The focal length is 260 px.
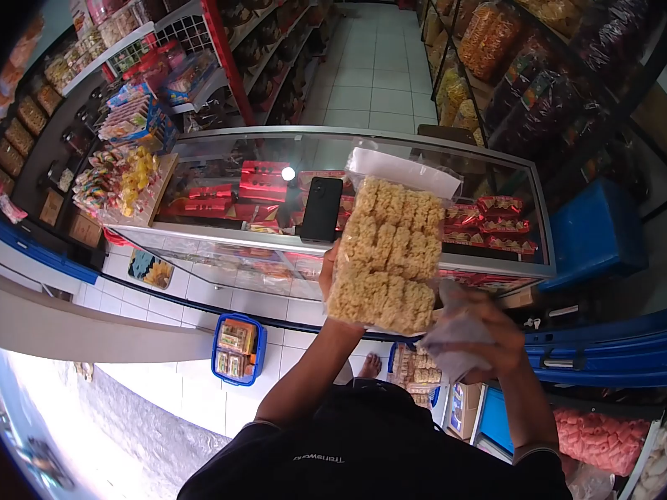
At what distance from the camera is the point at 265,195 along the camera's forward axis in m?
0.644

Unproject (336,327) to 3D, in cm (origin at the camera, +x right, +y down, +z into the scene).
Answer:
(0.4, 11.6, 37.4)

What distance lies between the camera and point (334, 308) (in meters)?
0.306

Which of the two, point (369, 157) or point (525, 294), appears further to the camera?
point (525, 294)

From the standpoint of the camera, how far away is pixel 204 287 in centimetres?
169.3

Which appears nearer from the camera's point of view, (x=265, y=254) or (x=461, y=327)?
(x=461, y=327)

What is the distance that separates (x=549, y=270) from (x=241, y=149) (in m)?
1.357

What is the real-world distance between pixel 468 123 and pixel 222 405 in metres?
2.641

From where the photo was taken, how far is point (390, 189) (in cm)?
35.8

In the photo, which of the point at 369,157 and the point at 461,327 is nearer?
the point at 461,327

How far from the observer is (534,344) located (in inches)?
20.95

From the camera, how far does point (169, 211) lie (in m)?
0.681

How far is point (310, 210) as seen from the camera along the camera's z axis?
0.578 meters

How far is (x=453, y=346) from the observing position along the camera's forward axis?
24.5cm

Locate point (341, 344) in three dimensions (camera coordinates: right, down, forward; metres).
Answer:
(0.011, 0.144, 0.371)

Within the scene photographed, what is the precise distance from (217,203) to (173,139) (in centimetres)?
37.9

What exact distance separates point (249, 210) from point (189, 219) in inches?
7.95

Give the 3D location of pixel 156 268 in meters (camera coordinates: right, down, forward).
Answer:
(-1.541, 0.163, 1.835)

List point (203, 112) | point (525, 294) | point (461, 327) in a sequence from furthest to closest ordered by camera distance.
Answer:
point (203, 112) → point (525, 294) → point (461, 327)

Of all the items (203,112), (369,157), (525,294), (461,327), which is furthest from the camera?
(203,112)

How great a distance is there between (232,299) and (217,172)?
884 mm

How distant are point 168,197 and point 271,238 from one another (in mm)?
521

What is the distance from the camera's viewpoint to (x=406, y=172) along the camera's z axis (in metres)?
0.375
